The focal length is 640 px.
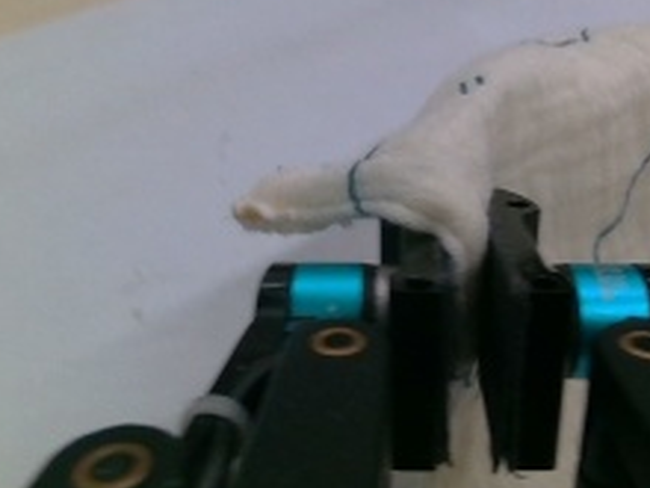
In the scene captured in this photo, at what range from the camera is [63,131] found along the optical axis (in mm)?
205

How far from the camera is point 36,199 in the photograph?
0.618ft

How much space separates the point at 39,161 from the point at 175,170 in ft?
0.136

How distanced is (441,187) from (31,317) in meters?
0.117

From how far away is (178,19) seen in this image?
23.7 centimetres

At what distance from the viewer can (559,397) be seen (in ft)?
0.253

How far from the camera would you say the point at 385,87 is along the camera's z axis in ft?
0.685

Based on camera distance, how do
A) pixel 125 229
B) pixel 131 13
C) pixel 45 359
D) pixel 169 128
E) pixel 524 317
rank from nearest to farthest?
1. pixel 524 317
2. pixel 45 359
3. pixel 125 229
4. pixel 169 128
5. pixel 131 13

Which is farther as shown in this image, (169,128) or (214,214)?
(169,128)

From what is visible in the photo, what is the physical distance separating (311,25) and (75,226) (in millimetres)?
110

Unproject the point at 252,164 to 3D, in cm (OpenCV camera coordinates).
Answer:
(-2.1, -2.4, 19.1)

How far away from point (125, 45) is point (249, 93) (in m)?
0.054

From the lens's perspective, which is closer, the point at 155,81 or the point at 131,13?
the point at 155,81

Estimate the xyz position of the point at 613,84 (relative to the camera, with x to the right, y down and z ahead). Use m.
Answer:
(0.056, -0.031, 0.117)

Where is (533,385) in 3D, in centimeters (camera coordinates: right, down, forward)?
(2.5, 1.7, 7.6)

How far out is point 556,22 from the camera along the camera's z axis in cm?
22.6

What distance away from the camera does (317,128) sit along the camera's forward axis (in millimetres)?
199

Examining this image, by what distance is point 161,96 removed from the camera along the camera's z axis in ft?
0.695

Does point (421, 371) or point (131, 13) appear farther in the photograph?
point (131, 13)

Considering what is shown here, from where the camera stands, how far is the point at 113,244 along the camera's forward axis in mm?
177

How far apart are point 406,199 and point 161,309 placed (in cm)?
9.0

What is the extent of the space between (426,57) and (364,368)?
0.173 m

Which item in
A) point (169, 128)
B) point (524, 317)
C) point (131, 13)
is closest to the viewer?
point (524, 317)
